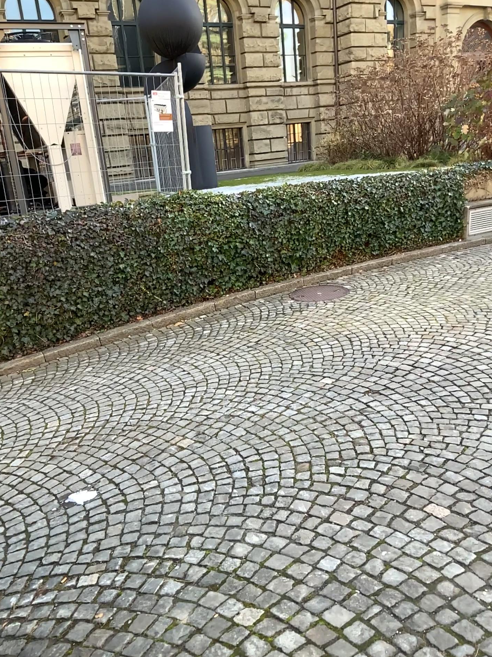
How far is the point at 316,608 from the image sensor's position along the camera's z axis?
2.10 m

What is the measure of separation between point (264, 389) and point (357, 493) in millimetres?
1705

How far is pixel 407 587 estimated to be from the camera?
2.16 metres

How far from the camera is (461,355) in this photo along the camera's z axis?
4.57 meters

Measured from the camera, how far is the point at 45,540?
2882 millimetres

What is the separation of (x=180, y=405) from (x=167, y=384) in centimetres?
51

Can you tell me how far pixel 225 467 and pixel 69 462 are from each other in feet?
3.73

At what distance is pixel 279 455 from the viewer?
3392 mm

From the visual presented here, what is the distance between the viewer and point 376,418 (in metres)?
3.71

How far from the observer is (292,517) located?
272 cm

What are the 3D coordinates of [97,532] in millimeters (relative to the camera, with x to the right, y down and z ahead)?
(-766, 1055, 2865)

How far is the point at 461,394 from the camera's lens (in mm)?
3900

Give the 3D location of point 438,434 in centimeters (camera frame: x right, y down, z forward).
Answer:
(117, 64, 338)

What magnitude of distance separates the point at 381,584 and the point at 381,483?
770mm

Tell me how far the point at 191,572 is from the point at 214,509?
50cm

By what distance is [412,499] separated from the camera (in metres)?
2.74

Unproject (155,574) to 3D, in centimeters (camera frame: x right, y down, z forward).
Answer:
(-40, 108, 245)

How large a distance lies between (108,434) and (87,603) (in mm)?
1822
